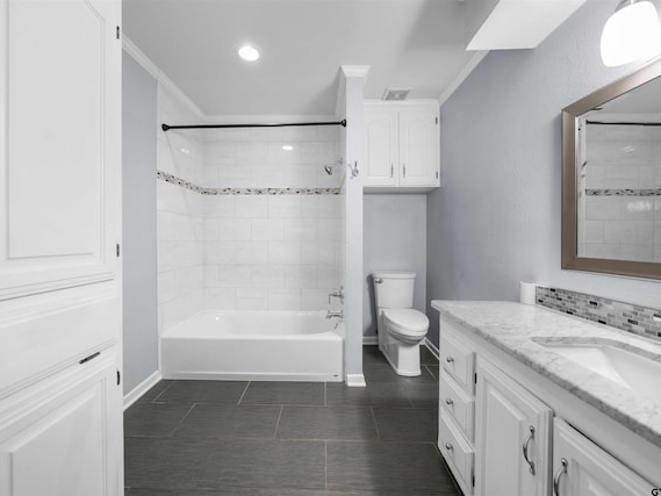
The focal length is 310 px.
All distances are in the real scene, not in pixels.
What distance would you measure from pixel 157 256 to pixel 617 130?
9.30 ft

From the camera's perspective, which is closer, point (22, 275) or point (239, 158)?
point (22, 275)

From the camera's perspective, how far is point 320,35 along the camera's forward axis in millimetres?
2007

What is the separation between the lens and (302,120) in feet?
10.8

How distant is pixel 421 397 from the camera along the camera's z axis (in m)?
2.28

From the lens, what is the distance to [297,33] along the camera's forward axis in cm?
198

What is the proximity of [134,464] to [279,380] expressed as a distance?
1.13m

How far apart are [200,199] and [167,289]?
1096 millimetres

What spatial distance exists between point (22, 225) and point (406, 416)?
7.03ft

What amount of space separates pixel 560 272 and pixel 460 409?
32.6 inches

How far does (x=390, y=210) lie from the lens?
3.44 meters

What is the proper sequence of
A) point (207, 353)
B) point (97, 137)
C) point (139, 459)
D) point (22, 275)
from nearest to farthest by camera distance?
1. point (22, 275)
2. point (97, 137)
3. point (139, 459)
4. point (207, 353)

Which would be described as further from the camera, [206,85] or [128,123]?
[206,85]

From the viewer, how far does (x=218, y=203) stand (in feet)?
11.0

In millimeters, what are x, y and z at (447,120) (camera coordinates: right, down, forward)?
(1063, -1166, 2860)

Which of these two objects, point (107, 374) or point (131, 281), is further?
point (131, 281)

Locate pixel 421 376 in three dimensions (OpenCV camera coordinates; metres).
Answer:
(0.75, 1.09, 2.63)

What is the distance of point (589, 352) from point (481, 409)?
417mm

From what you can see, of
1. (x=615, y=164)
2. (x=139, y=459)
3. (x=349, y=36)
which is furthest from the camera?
(x=349, y=36)

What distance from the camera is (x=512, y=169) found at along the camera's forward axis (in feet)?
6.33

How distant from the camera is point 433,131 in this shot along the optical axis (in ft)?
9.86

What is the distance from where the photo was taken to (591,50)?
4.52 ft

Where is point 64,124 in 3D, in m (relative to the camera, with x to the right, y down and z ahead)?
(-0.77, -0.36, 0.86)
